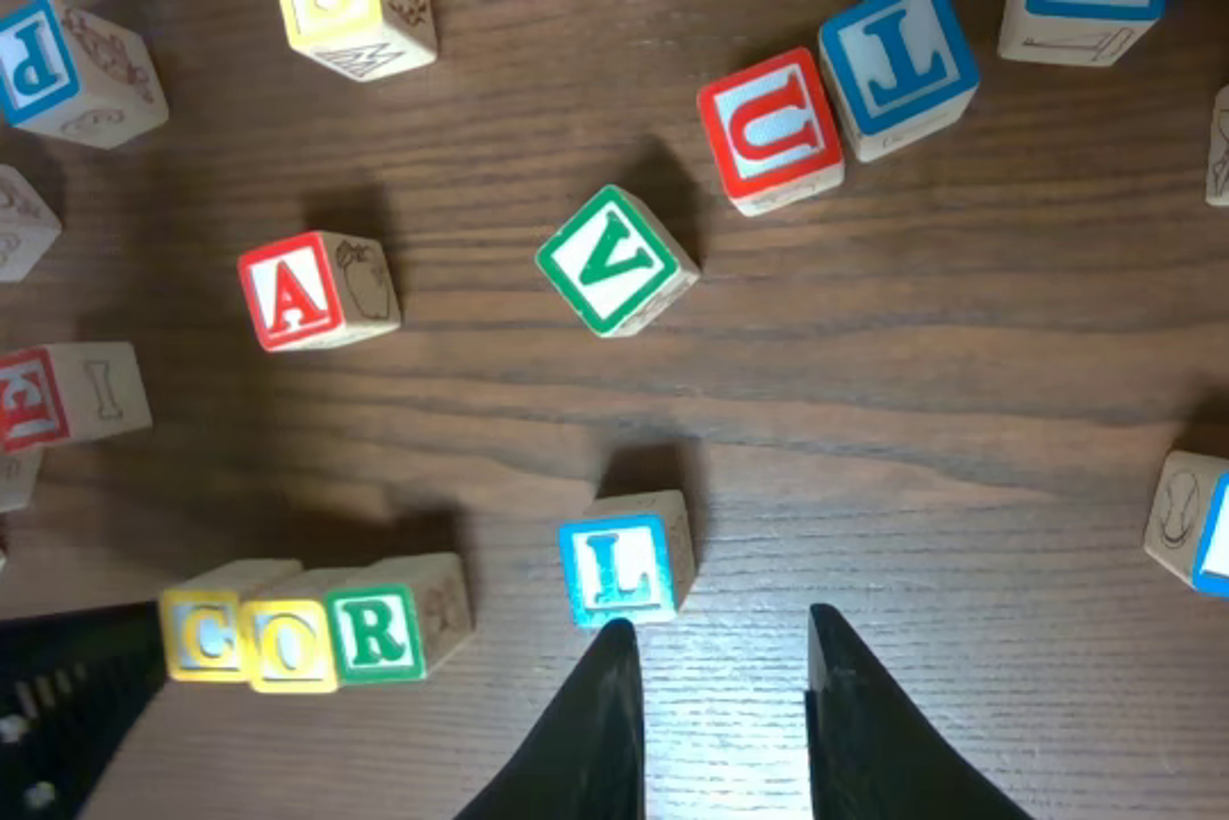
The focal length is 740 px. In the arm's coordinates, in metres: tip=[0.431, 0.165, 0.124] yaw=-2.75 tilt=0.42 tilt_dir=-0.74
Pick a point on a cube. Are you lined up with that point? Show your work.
Cube: at (900, 64)
Going straight down, the gripper lands at: (784, 500)
Offset right in the image ≈ 0.030 m
Offset up in the image ≈ 0.112 m
Image right, in the arm's axes = (cos(yaw), sin(yaw)) = (cos(-2.75), sin(-2.75)) = (-0.924, -0.382)
Image up, in the arm's axes = (-sin(yaw), cos(yaw)) = (0.382, -0.924)
Move = offset right × image right + offset up × image up = 0.030 × (-0.924, -0.382) + 0.112 × (0.382, -0.924) = (0.015, -0.115) m
Target = tip + move = (0.431, 0.165) + (0.015, -0.115) = (0.446, 0.050) m
Length of the move = √(0.015² + (-0.115)²) = 0.116 m
Lined up (within 0.02 m)? 0.116 ≥ 0.02, so no
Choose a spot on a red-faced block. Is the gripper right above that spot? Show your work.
Red-faced block: at (312, 276)
Going straight down, the gripper lands at: (784, 500)
Offset right in the image ≈ -0.132 m
Offset up in the image ≈ 0.065 m
Image right, in the arm's axes = (cos(yaw), sin(yaw)) = (cos(-2.75), sin(-2.75)) = (-0.924, -0.382)
Image up, in the arm's axes = (-sin(yaw), cos(yaw)) = (0.382, -0.924)
Move = offset right × image right + offset up × image up = -0.132 × (-0.924, -0.382) + 0.065 × (0.382, -0.924) = (0.147, -0.010) m
Target = tip + move = (0.431, 0.165) + (0.147, -0.010) = (0.578, 0.155) m
Length of the move = √(0.147² + (-0.010)²) = 0.147 m
Lined up (within 0.02 m)? 0.147 ≥ 0.02, so no
